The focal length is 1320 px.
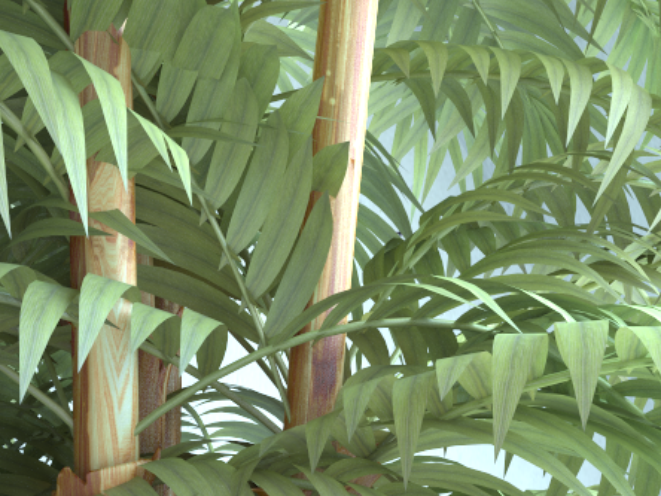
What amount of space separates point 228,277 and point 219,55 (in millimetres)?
97

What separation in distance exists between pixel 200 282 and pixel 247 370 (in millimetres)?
1202

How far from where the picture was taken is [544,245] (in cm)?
66

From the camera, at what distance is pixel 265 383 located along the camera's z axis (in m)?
1.76

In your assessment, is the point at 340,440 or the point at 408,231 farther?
the point at 408,231

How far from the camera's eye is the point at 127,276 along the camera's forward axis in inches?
20.0

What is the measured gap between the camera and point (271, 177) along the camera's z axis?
1.75 ft

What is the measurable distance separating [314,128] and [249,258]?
0.08 meters

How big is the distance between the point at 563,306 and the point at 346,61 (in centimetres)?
14

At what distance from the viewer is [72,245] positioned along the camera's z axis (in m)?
0.51

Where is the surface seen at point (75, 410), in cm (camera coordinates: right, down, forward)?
(-10, 6, 51)

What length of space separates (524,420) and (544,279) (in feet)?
0.48

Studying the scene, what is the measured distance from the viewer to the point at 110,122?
41 cm

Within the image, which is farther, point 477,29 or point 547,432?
point 477,29

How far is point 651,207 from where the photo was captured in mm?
757

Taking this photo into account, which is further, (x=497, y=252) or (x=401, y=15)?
(x=401, y=15)

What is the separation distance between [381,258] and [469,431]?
19cm

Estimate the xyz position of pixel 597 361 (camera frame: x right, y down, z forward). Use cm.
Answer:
(8, 3, 37)

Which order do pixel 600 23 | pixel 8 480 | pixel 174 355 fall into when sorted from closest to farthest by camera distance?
1. pixel 174 355
2. pixel 8 480
3. pixel 600 23

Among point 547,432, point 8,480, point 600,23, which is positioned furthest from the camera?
point 600,23

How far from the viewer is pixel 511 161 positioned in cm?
70

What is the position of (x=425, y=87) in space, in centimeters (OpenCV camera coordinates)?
(5, -8, 70)

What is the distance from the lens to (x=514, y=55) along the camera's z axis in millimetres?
621
